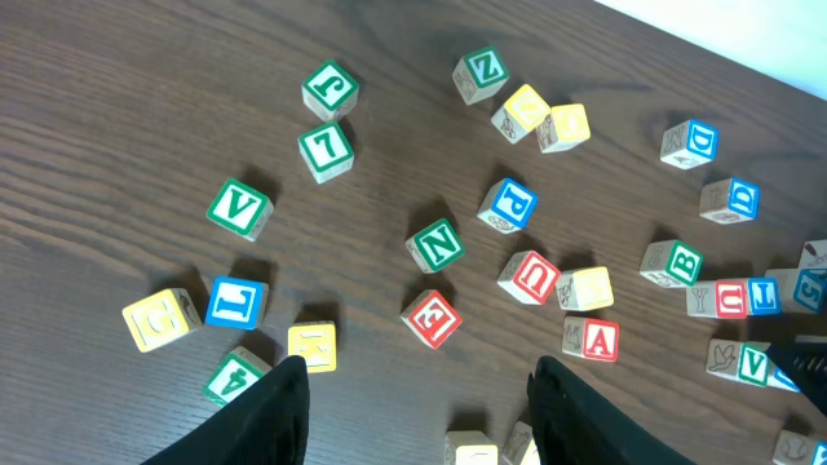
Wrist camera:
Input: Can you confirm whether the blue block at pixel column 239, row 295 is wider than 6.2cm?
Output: No.
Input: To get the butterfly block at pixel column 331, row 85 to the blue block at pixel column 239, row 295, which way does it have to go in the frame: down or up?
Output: down
